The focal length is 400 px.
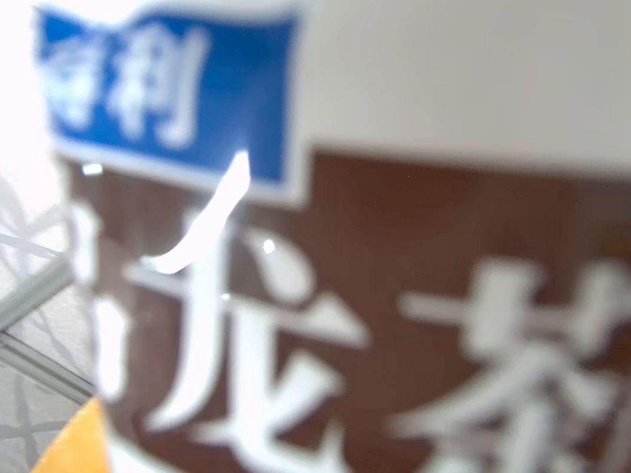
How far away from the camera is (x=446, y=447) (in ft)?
0.222

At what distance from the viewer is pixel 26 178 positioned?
1.665 feet

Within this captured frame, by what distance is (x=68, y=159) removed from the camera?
0.078 m

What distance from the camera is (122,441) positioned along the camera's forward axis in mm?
74

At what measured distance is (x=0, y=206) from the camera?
1.780 ft

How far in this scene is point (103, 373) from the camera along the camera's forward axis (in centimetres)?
7.5

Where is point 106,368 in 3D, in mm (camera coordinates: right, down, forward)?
(-39, 23, 74)

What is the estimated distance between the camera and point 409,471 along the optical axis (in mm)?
66

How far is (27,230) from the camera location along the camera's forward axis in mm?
566

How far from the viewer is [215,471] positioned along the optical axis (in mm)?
68
